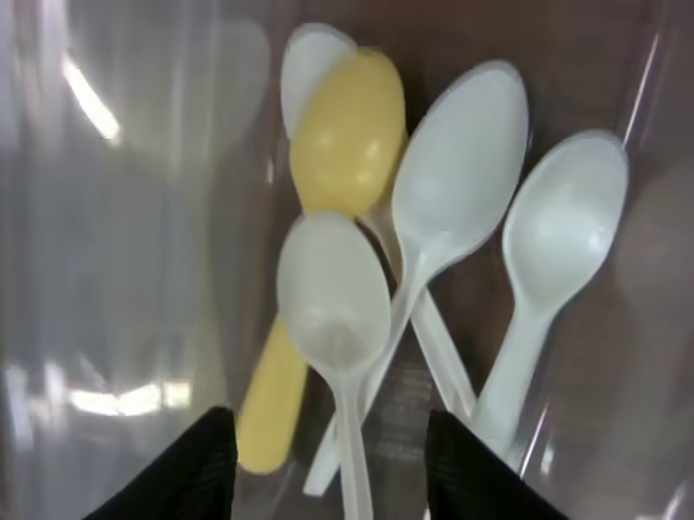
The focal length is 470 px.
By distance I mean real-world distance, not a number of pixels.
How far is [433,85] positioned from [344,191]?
0.046 metres

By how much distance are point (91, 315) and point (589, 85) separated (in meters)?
0.202

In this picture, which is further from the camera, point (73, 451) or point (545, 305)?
point (73, 451)

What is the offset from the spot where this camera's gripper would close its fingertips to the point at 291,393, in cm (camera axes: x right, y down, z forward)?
(-1.8, 1.8, 8.8)

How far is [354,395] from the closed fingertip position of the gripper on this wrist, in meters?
0.075

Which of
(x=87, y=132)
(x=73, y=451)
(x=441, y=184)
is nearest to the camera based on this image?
(x=441, y=184)

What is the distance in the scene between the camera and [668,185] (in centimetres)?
15.5

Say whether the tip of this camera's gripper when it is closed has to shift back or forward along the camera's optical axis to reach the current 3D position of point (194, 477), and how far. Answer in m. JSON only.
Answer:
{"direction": "back", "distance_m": 0.027}

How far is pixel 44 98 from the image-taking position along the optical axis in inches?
6.70

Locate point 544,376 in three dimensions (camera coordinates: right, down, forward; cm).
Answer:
(7.2, 4.3, 17.4)

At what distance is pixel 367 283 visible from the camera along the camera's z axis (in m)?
0.156

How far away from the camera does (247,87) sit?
16.1 centimetres

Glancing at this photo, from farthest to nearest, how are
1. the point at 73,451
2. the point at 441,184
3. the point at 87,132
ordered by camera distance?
the point at 73,451
the point at 87,132
the point at 441,184

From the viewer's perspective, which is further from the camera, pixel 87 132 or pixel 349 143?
pixel 87 132

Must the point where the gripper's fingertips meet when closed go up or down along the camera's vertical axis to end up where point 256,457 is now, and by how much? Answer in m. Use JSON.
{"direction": "down", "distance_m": 0.044}

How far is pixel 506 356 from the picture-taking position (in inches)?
6.51

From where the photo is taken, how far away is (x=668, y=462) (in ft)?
0.581

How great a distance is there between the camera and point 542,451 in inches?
7.14

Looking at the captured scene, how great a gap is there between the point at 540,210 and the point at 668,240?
4.7 centimetres

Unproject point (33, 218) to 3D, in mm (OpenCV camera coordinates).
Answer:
(-126, -17, 182)

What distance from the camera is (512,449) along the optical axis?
0.597ft

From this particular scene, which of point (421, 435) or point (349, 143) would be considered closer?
point (349, 143)

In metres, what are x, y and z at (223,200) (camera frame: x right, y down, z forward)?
(-0.046, -0.022, 0.172)

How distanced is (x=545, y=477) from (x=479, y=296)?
0.079 m

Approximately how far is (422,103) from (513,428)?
4.79 inches

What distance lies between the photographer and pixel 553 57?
14.9 cm

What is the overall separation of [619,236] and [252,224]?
0.127m
